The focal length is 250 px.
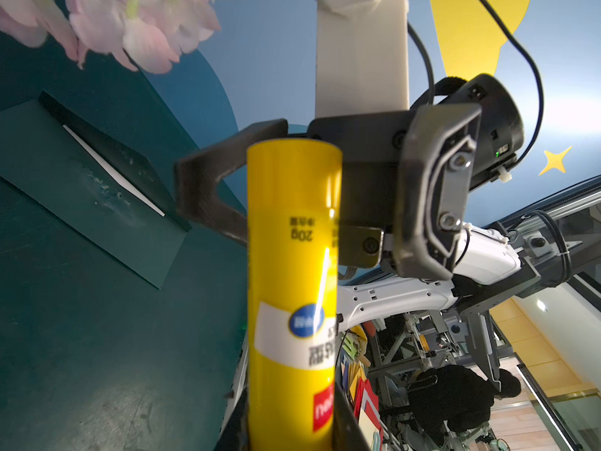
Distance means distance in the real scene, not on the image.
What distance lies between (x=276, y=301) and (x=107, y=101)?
1.492 feet

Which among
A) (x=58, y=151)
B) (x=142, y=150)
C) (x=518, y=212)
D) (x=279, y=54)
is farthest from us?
(x=518, y=212)

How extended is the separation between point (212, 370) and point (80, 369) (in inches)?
6.22

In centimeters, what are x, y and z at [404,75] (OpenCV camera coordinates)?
(4.7, -6.4, 12.3)

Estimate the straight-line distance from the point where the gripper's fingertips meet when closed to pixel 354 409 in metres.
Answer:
0.626

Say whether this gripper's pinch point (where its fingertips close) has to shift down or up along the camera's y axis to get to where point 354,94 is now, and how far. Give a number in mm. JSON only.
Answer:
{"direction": "up", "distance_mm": 117}

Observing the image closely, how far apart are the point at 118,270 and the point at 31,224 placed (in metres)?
0.084

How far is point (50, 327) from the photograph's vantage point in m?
0.202

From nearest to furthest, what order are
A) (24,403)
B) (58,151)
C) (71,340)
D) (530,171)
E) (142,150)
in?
(24,403)
(71,340)
(58,151)
(142,150)
(530,171)

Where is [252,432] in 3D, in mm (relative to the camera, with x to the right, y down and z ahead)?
(-14, 56, 69)

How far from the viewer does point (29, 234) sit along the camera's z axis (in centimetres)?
21.9

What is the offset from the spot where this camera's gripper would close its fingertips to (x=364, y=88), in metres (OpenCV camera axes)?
(0.035, -0.119, 0.038)

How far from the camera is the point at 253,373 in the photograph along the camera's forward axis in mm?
71

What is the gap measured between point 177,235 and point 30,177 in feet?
0.555

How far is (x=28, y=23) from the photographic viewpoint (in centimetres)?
11.0

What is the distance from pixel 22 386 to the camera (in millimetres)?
173

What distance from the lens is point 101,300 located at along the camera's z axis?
24.6 cm

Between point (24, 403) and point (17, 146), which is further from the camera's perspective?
point (17, 146)

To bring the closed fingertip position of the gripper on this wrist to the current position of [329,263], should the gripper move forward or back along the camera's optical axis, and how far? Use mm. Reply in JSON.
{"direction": "back", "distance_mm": 20}

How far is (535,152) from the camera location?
57.9 cm

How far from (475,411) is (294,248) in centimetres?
218.6

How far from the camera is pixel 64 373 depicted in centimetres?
19.6

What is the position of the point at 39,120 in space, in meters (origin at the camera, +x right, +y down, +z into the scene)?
(-0.289, -0.109, 0.273)

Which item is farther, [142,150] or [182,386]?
[142,150]

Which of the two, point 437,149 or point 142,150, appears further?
point 142,150

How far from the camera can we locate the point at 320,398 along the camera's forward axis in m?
0.069
